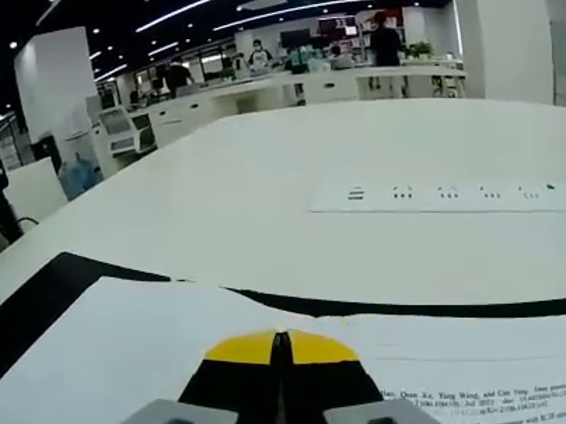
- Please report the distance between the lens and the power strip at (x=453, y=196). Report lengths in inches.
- 8.9 inches.
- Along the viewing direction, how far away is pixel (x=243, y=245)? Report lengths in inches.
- 8.6 inches.
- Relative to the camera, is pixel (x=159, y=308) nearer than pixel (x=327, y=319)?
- No.
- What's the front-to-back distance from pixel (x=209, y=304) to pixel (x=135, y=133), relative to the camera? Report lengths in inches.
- 98.2 inches.
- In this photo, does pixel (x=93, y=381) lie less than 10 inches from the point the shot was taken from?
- Yes.
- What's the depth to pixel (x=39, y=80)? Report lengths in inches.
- 112.2 inches.
